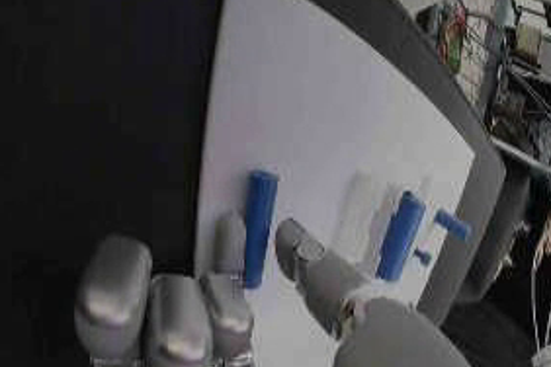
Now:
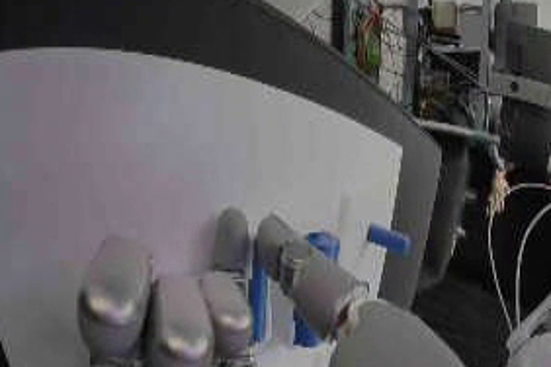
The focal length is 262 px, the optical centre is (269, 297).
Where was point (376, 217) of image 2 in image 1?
[444, 203]
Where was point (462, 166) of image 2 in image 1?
[521, 195]
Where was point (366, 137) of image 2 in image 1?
[450, 134]
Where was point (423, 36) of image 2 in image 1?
[504, 54]
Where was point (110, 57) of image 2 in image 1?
[318, 13]
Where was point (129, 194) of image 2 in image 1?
[310, 110]
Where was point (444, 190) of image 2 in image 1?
[500, 213]
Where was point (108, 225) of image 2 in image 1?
[293, 125]
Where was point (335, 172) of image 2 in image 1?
[424, 154]
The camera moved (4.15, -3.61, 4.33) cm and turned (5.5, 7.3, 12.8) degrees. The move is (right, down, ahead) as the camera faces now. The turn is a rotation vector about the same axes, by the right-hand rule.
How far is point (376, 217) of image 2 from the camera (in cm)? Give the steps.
In image 1: (444, 203)
Lens distortion: too large to triangulate
Estimated depth ≈ 27.1 cm
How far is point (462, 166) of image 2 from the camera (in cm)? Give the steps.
In image 1: (521, 195)
Lens distortion: too large to triangulate
Estimated depth ≈ 108.0 cm
